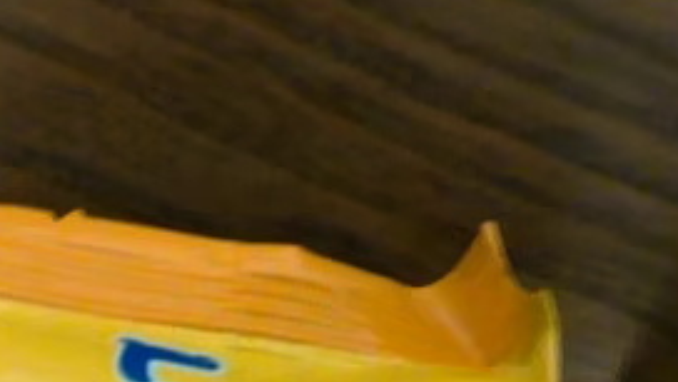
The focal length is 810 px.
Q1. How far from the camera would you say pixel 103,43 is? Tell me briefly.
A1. Roughly 2.8 in from the viewpoint.

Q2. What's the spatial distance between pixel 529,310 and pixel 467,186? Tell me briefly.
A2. I'd say 0.6 in.

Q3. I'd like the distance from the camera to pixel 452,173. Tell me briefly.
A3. Approximately 3.3 in.

